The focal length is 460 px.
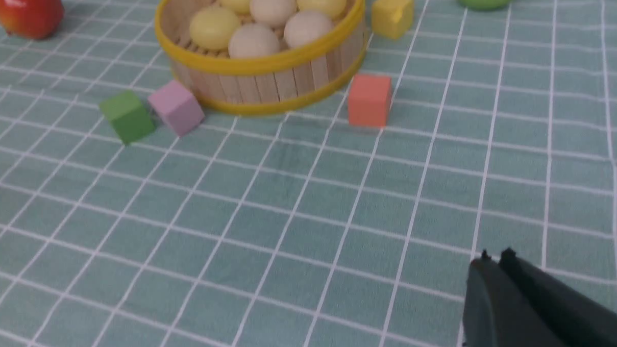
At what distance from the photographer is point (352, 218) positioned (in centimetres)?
38.2

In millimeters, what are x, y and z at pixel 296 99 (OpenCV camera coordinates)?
(-12, -76, 472)

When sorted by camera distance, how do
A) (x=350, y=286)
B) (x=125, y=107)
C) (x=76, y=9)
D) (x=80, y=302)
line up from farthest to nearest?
(x=76, y=9) > (x=125, y=107) > (x=80, y=302) > (x=350, y=286)

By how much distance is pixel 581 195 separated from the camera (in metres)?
0.366

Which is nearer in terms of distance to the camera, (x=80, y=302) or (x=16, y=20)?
(x=80, y=302)

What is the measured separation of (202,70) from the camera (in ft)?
1.471

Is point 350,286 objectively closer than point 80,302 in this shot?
Yes

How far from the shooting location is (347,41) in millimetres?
465

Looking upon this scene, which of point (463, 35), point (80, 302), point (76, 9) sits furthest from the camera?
point (76, 9)

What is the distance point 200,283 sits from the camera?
0.361 meters

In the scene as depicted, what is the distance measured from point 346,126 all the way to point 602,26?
0.308 meters

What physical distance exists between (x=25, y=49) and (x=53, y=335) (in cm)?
47.1

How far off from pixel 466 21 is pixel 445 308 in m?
0.365

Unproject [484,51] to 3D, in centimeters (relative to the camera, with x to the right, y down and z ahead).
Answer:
(19.0, -13.3, 50.4)

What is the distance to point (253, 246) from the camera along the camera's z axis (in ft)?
1.234

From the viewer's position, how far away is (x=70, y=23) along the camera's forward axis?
688 millimetres

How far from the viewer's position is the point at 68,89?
0.569 m

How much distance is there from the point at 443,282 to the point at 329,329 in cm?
8.8

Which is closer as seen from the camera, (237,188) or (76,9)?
(237,188)

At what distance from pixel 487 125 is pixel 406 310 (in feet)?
0.662

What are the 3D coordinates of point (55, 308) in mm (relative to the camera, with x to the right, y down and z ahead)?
(-197, 106, 364)

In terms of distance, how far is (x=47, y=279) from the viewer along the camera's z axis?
1.259 feet

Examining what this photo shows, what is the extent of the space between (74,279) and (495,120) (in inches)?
15.51
